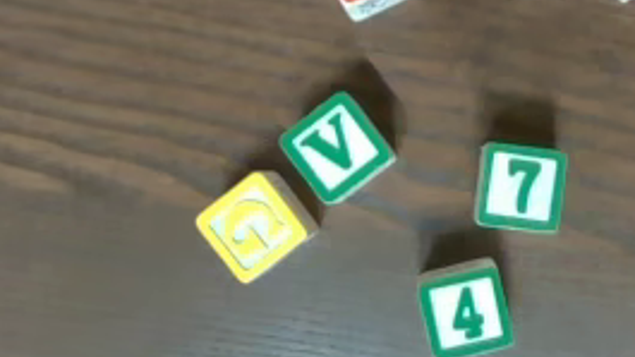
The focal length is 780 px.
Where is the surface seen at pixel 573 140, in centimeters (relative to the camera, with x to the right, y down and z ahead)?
(10.2, -1.5, 29.8)

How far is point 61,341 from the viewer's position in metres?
0.331

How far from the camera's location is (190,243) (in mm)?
323

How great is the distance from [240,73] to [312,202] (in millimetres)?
59

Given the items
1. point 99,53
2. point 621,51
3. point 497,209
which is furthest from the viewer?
point 99,53

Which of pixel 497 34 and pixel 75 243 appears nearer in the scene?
pixel 497 34

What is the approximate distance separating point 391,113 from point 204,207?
8.3 centimetres

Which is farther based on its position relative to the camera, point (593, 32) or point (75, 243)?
point (75, 243)

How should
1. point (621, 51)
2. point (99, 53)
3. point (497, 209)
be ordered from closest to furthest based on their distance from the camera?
1. point (497, 209)
2. point (621, 51)
3. point (99, 53)

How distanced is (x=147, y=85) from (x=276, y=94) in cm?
5.2

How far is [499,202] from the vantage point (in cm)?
27.3

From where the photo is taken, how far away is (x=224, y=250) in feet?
0.950

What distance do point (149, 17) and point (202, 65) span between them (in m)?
0.028

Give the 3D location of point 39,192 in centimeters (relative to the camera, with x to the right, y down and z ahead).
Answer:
(-10.8, 0.6, 33.3)

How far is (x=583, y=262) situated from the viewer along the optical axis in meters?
0.298

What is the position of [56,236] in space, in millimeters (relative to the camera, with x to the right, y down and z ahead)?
(-102, 23, 332)

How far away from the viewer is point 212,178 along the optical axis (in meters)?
0.321

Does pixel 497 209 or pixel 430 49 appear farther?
pixel 430 49

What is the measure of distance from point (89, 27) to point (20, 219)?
0.267 feet

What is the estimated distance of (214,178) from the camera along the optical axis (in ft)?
1.054

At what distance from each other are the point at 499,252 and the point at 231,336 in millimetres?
112

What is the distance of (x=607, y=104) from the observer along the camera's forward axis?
0.971 ft

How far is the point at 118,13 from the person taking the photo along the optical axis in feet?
1.075
